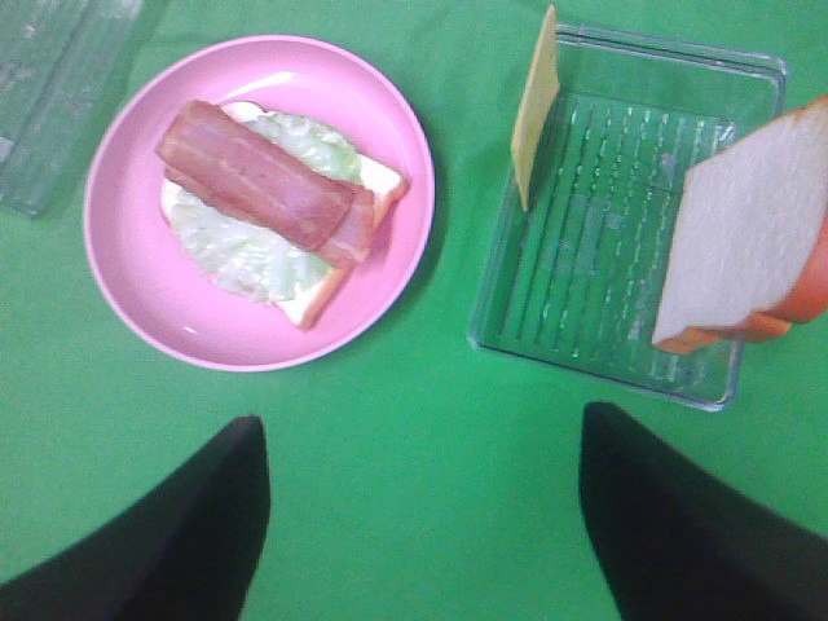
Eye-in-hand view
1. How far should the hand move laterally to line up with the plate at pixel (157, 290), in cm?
14.9 left
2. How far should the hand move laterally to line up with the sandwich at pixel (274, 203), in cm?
7.6 left
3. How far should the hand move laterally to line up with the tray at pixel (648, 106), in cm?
15.3 right
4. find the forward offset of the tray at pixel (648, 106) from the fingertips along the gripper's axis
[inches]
12.4
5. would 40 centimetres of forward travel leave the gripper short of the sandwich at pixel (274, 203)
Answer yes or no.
no
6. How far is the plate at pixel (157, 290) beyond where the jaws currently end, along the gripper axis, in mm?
267
